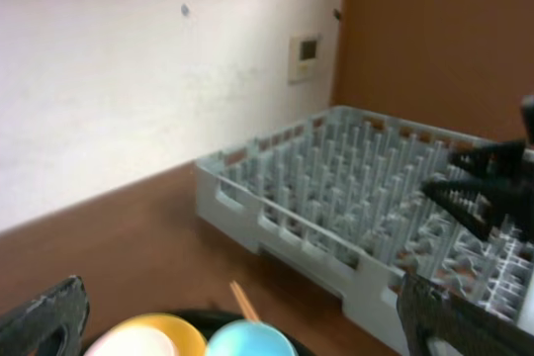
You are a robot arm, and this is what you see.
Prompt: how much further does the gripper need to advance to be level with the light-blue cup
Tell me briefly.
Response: About 13.4 centimetres.

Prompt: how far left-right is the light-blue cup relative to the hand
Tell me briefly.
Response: Approximately 0.3 centimetres to the right.

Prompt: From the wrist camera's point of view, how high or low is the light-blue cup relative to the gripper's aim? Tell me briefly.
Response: 19.5 centimetres down.

